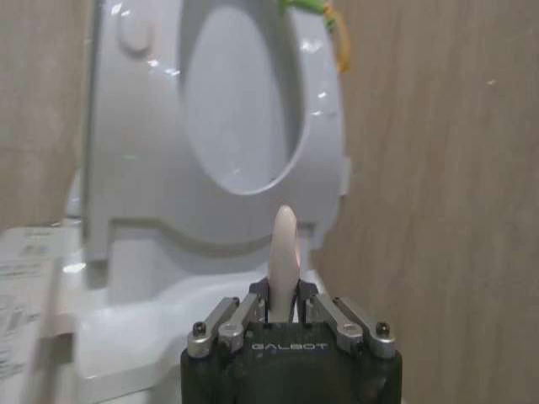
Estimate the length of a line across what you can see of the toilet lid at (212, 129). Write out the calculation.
Actual size: about 35.2 cm
Endpoints: (92, 129), (341, 129)
Size in the image = 341 - 92 = 249 px
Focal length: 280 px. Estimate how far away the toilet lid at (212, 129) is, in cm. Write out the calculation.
Depth = focal length * actual size / size in the image = 280 * 35.2 / 249 = 39.6 cm
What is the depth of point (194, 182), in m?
0.353
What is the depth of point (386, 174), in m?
0.749
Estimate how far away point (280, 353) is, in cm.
11.5
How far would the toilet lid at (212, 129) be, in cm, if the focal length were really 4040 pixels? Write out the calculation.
Depth = focal length * actual size / size in the image = 4040 * 35.2 / 249 = 571.1 cm
